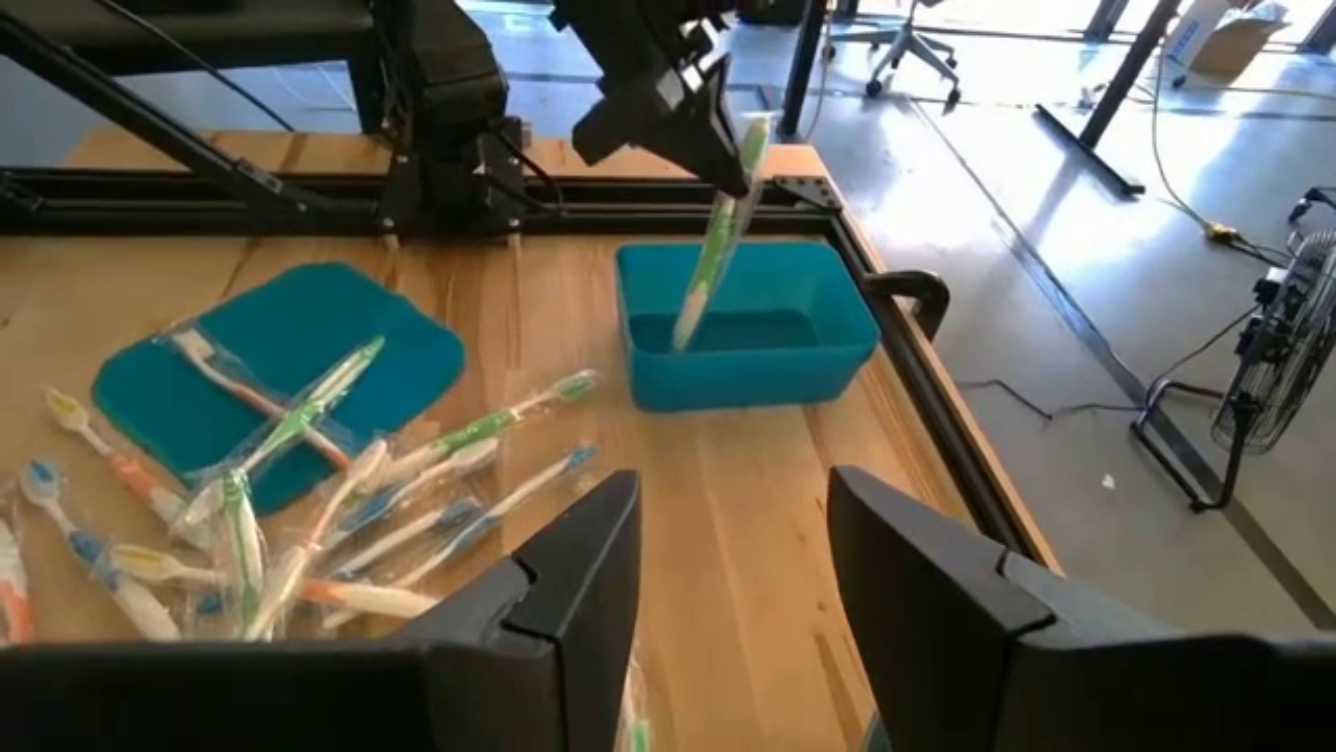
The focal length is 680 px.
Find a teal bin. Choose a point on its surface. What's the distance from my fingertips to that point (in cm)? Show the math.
Where the fingertips would meet: pixel (748, 491), depth ≈ 10.9 cm
Teal bin: pixel (777, 291), depth ≈ 59.3 cm
Forward = object depth - fingertip depth = 59.3 - 10.9 = 48.4 cm
Right of the fingertips ≈ 7.3 cm
Down from the fingertips ≈ -9.3 cm
Straight-line distance = sqrt(forward^2 + right^2 + down^2) = sqrt(48.4^2 + 7.3^2 + (-9.3)^2) = 49.8 cm
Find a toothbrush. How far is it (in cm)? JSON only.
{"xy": [38, 481], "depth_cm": 39.5}
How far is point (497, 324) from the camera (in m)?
0.549
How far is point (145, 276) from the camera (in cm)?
53.4
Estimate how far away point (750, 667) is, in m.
0.384
